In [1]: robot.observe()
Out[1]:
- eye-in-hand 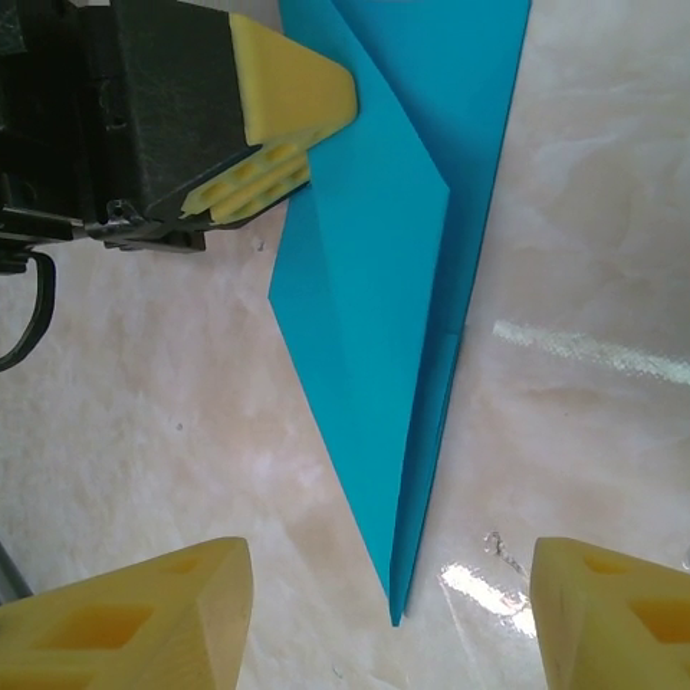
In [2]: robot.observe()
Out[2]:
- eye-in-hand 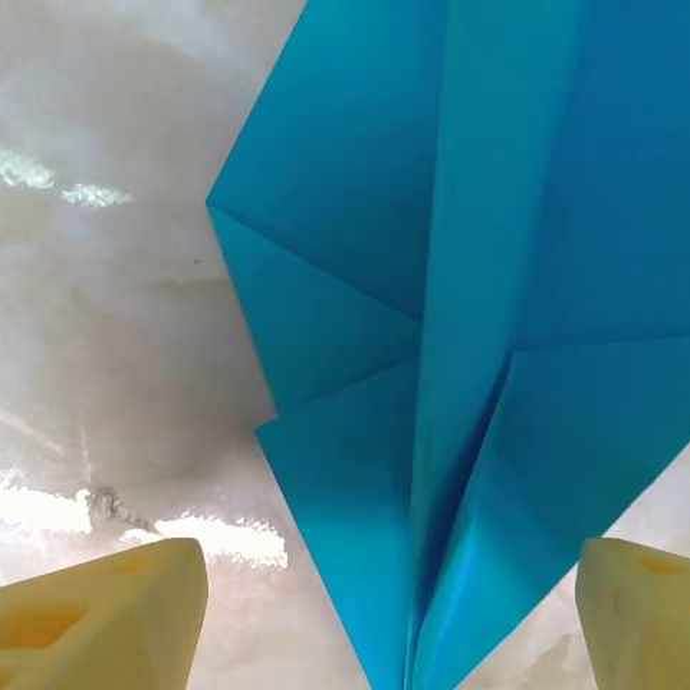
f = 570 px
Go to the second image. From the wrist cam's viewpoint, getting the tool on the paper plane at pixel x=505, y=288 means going up.
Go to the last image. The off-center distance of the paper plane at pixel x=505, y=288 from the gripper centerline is 2.4 centimetres right.
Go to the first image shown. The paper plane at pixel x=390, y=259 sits 9.7 centimetres from the gripper's fingertips.
